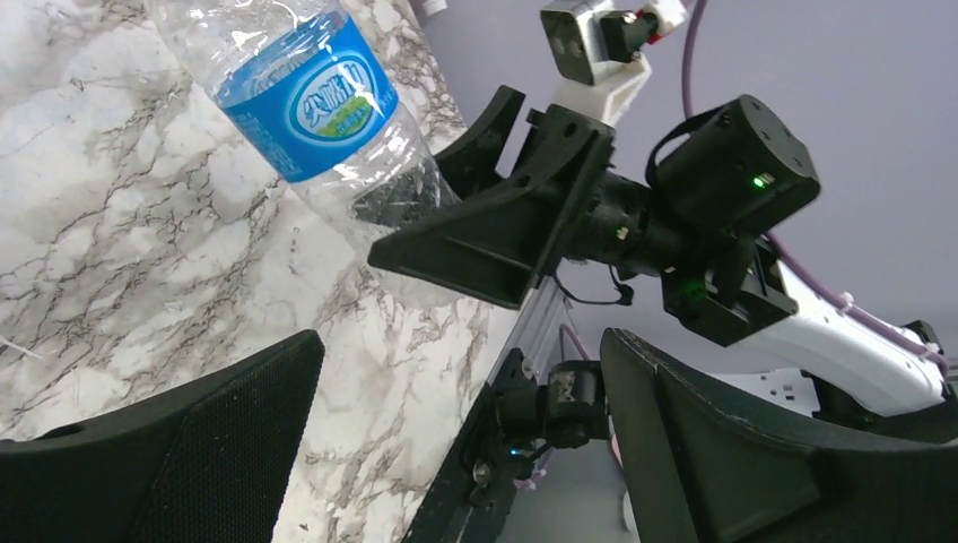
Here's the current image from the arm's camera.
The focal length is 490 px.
Select left or right: where is the gripper relative to the bottle in the picture?
a: right
b: left
a: right

Will the fingertips stop short of the bottle if the gripper is pushed forward 0.12 metres?
a: No
b: Yes
a: No

Can you tell me whether the blue label is within 0.15 metres of the gripper's fingertips in a straight line?
a: Yes
b: No
a: Yes

